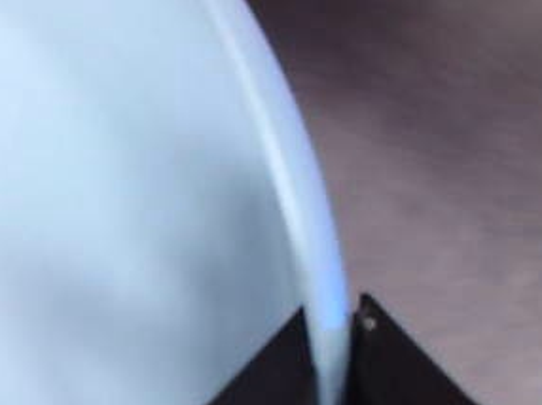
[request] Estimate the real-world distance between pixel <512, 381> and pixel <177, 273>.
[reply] 0.174 metres
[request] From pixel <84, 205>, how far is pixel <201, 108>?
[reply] 0.045 metres
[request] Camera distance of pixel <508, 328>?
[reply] 0.302 metres
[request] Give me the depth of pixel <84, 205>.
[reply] 0.181 metres
